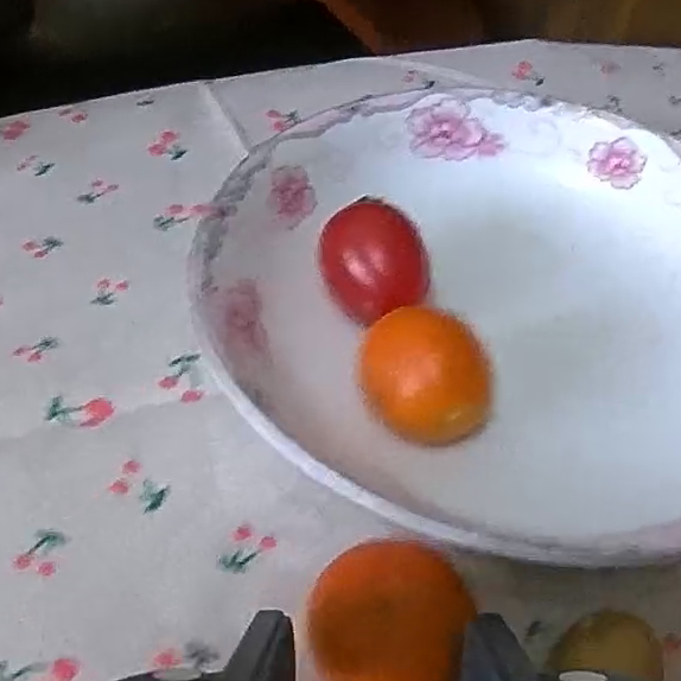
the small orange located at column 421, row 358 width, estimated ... 3.1 centimeters
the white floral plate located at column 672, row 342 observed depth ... 25.5 centimeters
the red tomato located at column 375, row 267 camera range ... 23.2 centimeters
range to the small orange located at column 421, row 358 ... 20.5 centimeters
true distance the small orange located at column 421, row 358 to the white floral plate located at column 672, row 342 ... 9.4 centimeters
